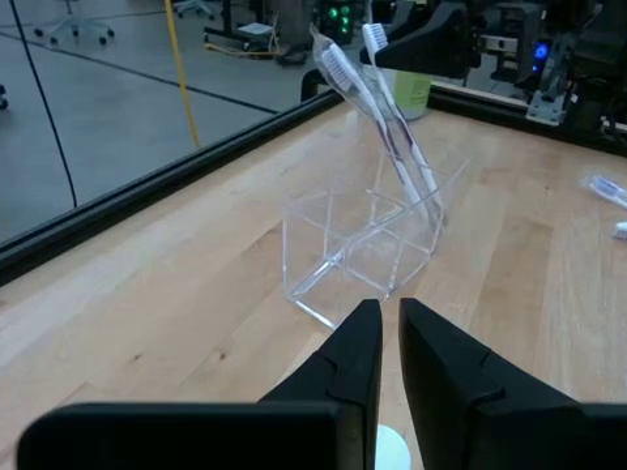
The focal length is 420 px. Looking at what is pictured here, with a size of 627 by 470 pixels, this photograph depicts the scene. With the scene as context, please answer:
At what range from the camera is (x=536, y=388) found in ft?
0.191

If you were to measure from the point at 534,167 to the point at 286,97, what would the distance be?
118.20 inches

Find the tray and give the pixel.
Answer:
(429,208)

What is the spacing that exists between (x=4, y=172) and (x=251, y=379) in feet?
8.072

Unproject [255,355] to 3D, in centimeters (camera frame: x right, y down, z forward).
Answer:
(-3.6, 7.6, 26.9)

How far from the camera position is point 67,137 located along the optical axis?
2.543 metres

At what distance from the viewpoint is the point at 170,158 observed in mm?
2380

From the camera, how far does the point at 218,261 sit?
34.3cm

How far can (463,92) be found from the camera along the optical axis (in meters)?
0.724

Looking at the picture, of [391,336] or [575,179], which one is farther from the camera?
[575,179]

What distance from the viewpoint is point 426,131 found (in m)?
0.612

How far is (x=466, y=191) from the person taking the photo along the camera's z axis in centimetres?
47.0

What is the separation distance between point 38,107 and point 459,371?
345.9cm

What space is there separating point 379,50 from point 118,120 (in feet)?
9.274

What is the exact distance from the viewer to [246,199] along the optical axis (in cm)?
42.3

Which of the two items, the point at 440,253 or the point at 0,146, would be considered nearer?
the point at 440,253

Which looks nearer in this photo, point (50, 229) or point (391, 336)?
point (391, 336)

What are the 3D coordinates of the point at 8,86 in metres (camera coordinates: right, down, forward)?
(-2.146, -1.048, 3.152)
